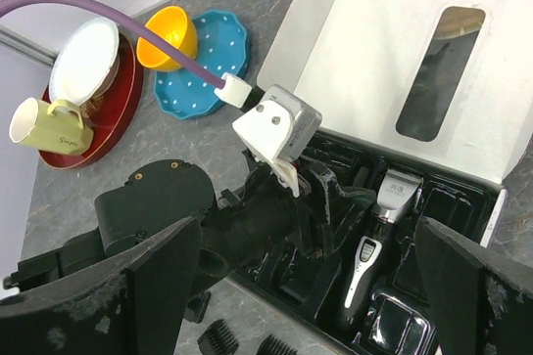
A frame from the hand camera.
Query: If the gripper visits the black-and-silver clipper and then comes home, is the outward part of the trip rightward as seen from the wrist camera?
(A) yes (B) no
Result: (A)
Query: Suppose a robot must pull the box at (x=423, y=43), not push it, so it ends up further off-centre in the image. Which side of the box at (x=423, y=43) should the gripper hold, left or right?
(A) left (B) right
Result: (B)
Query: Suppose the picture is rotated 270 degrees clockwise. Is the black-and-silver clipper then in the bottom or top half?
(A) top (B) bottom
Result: (A)
